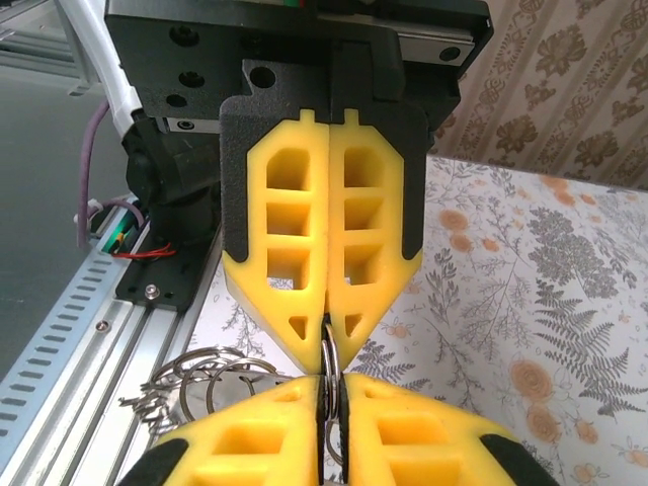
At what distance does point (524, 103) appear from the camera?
2.048ft

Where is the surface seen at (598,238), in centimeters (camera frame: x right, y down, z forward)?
(36.8, -0.6, 53.0)

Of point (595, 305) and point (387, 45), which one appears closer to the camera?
point (387, 45)

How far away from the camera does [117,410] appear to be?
0.309m

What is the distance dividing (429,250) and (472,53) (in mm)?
367

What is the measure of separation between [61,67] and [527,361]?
805 millimetres

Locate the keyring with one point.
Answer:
[329, 356]

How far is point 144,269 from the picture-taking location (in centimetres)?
38.9

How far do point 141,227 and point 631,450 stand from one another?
1.716ft

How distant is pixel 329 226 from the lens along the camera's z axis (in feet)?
0.325

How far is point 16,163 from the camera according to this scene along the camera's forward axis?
480 mm

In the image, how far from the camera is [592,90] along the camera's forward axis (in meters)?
0.599

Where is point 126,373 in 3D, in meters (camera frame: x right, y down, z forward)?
(-0.169, 0.109, 0.329)

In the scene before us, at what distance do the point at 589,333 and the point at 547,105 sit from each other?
381 mm

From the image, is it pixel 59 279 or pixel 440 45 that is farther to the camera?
pixel 59 279

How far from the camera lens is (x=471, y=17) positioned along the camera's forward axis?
4.41 inches

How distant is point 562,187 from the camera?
1.974ft
